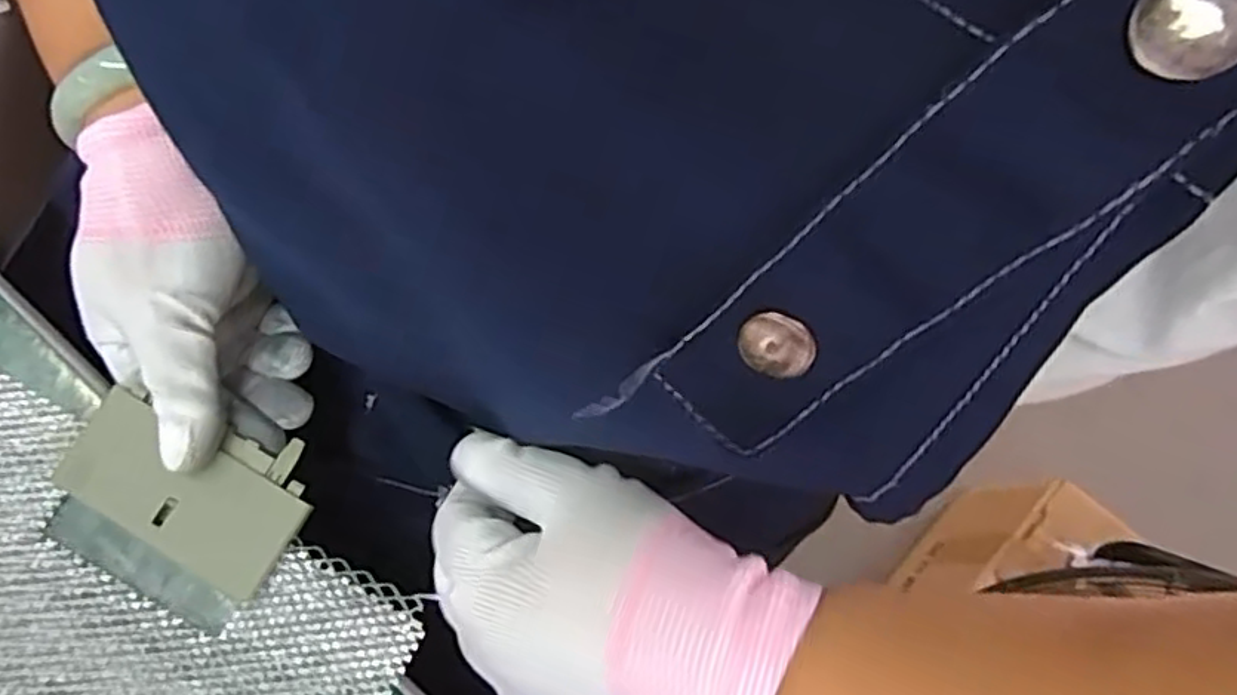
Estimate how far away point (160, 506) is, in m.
0.30
